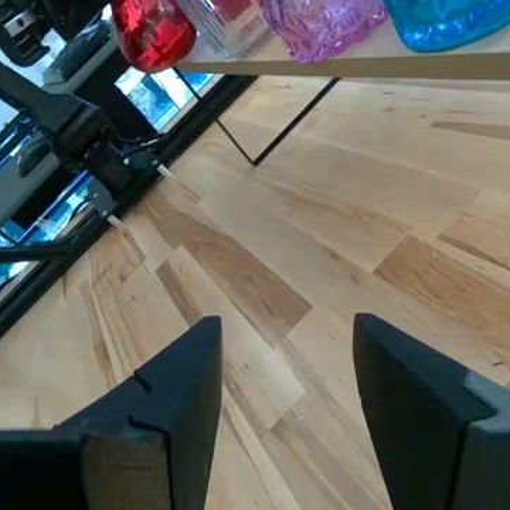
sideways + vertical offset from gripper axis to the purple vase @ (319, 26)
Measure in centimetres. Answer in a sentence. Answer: The alignment correction needed for the purple vase @ (319, 26) in the gripper frame is 2.4 centimetres to the right and 8.1 centimetres up.
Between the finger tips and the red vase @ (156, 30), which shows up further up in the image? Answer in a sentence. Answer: In the image, the red vase @ (156, 30) appears further up.
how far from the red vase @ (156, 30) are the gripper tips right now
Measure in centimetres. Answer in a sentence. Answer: Right now, the red vase @ (156, 30) is 34.8 centimetres from the gripper tips.
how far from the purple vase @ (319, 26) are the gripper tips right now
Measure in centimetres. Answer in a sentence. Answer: Right now, the purple vase @ (319, 26) is 17.1 centimetres from the gripper tips.
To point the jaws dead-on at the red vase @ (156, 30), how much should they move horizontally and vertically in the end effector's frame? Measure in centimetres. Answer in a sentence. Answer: Aligning the claw with the red vase @ (156, 30) in the gripper's frame takes 8.6 centimetres to the left and 9.7 centimetres up.
